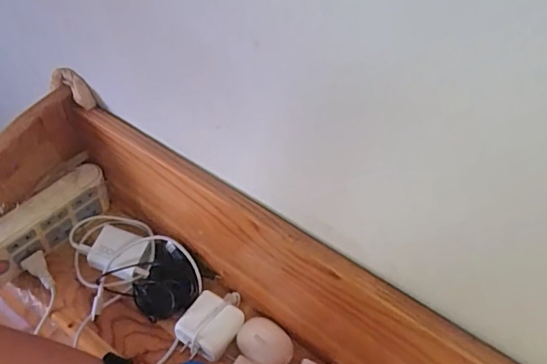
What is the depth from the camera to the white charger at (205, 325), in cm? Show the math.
Edge pixels: (238, 293), (190, 350)
True span parallel to the image plane ≈ 7.8 cm
Span in pixels = √((238 − 190)² + (350 − 293)²) = 75 px
Focal length ≈ 490 px
Distance = focal length × true span ÷ span in pixels = 490 × 7.8 ÷ 75 = 51.0 cm
